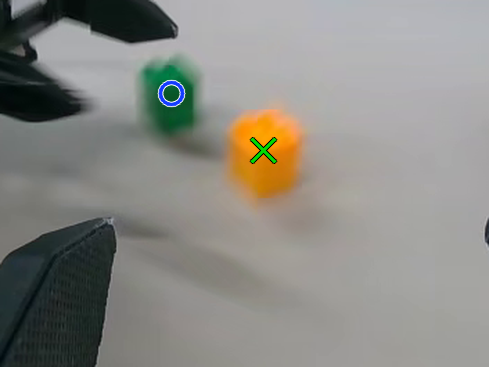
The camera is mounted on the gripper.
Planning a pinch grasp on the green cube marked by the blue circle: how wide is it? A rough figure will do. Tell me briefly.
0.04 metres or so.

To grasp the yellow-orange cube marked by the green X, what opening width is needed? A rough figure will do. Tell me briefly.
0.04 metres, roughly.

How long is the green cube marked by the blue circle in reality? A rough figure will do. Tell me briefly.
0.05 metres end to end.

